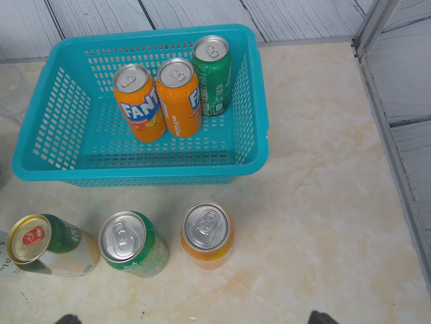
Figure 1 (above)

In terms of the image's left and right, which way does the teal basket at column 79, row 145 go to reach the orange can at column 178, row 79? right
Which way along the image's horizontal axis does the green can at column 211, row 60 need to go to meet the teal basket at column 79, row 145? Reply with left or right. left
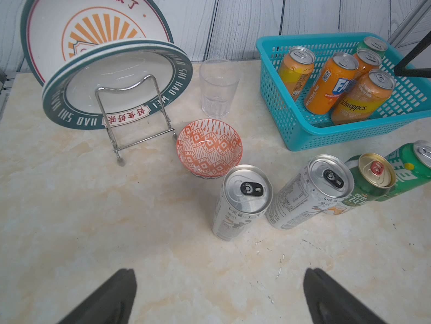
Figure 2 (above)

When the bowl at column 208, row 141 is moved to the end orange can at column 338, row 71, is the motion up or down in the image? up
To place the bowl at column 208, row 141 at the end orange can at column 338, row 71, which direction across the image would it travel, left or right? right
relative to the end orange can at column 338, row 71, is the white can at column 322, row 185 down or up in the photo down
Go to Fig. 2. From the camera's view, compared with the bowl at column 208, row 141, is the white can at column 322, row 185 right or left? right
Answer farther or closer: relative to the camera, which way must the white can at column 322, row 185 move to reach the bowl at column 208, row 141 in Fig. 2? farther
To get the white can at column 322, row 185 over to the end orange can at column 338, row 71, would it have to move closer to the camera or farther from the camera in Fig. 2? farther
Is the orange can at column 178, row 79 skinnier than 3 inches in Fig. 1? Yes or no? yes
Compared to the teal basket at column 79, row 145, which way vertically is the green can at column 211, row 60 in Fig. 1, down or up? up
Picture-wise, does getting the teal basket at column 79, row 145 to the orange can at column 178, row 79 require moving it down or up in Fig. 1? up
